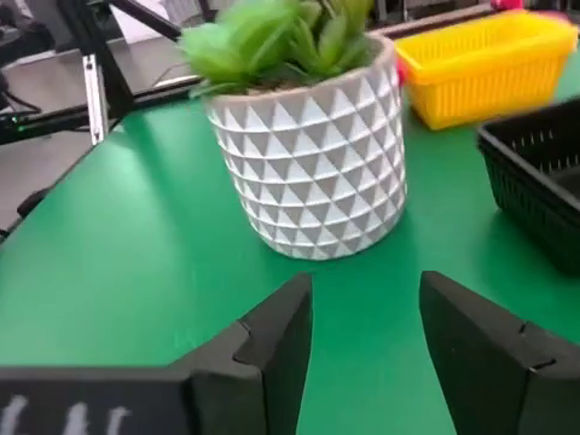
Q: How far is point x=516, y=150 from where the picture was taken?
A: 26.9 centimeters.
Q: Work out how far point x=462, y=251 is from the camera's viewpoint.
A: 26.1 centimeters.
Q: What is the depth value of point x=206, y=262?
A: 32.8 centimeters.
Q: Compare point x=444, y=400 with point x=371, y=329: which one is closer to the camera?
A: Point x=444, y=400.
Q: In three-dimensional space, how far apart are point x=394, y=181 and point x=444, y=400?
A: 14.4 centimeters.
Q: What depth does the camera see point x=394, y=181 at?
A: 27.1 centimeters.
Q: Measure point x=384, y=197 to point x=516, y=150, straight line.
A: 10.5 centimeters.
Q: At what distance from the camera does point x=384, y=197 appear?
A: 26.8 centimeters.
